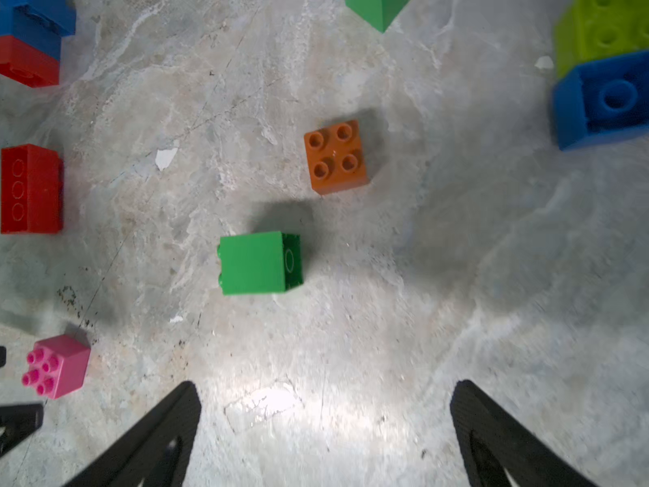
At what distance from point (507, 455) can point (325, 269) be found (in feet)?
0.393

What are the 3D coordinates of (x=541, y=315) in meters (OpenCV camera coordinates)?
(0.117, 0.036, 0.151)

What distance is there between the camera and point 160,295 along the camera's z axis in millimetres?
199

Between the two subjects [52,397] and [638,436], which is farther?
[52,397]

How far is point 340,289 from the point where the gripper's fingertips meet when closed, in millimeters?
82

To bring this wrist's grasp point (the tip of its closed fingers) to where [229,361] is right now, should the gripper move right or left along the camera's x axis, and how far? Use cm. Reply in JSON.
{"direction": "left", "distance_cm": 6.4}

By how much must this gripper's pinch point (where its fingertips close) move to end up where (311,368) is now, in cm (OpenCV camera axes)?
(-0.7, 2.5, 8.0)

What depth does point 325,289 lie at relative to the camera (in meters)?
0.176

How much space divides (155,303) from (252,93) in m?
0.158

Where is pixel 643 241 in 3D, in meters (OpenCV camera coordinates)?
(0.163, -0.001, 0.143)

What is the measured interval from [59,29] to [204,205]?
193 millimetres

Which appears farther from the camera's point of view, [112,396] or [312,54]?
[112,396]

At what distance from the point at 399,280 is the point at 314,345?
0.066 meters

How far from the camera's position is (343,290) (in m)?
0.173

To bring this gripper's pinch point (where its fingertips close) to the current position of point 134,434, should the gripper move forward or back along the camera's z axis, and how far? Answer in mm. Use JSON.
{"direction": "back", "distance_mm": 26}

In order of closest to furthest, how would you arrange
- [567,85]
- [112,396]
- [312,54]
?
[567,85]
[312,54]
[112,396]

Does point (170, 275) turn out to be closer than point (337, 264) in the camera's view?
No

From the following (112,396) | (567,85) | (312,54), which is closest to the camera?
(567,85)

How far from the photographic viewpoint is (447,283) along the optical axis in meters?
0.161

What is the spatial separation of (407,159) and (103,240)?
9.22 inches

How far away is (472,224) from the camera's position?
15.9 centimetres

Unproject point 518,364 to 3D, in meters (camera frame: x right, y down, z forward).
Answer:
(0.106, 0.062, 0.153)

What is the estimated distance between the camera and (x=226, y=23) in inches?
7.72

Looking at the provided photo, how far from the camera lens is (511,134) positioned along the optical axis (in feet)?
0.514

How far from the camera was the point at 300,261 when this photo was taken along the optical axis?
17.6cm

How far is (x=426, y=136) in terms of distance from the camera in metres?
0.166

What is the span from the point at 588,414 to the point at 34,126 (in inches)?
17.11
